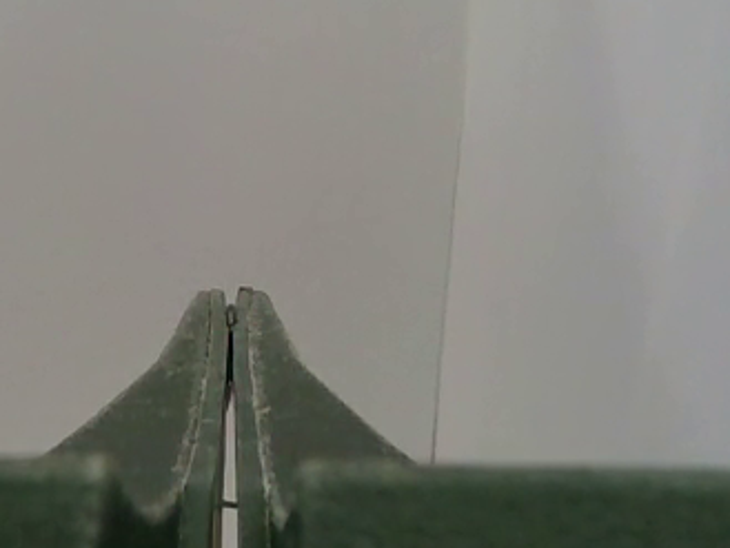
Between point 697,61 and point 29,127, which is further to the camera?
point 29,127

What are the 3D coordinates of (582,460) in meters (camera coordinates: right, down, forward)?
(0.151, 0.130, 0.657)

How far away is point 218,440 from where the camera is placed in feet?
0.281

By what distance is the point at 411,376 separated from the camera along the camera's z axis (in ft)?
2.766

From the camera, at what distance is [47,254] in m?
0.651

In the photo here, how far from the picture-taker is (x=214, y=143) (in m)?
0.667

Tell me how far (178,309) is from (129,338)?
0.047m

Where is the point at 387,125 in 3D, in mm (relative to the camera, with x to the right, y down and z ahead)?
(17, -122, 713)

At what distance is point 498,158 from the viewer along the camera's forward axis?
2.242 feet

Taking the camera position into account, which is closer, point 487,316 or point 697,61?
point 697,61

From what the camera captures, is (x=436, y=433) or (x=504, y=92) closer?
(x=504, y=92)

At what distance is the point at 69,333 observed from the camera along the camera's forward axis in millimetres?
686

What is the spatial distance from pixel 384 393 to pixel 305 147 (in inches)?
10.42

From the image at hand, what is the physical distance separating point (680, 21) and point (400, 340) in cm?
41.2

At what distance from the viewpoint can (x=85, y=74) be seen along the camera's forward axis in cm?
60.7

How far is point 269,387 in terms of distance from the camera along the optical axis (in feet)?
0.326

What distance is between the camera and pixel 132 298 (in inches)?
27.40

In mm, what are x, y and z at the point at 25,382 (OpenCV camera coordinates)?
(-276, 89, 688)

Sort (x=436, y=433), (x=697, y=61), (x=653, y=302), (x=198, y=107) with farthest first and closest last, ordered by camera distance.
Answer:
(x=436, y=433) > (x=198, y=107) > (x=653, y=302) > (x=697, y=61)

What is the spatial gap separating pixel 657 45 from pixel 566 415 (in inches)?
11.11

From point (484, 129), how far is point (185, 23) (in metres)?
0.246

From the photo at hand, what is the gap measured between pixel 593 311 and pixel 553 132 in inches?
4.86

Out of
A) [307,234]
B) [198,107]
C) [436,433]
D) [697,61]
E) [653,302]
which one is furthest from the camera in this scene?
[436,433]
